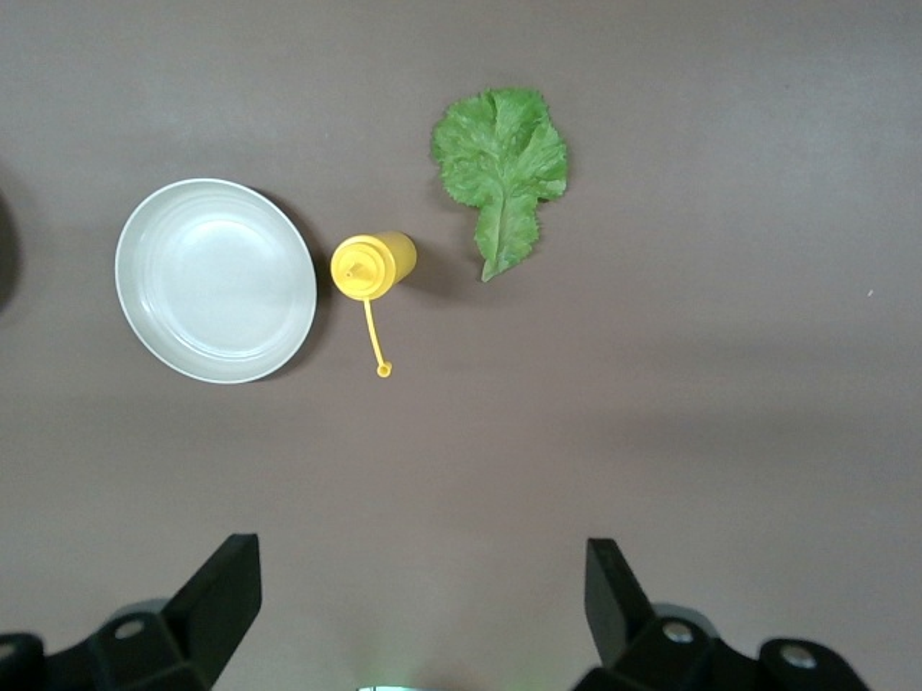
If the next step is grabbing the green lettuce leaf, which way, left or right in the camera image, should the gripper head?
right

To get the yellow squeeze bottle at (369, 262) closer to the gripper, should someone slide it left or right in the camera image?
right

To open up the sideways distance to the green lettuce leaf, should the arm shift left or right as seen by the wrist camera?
left

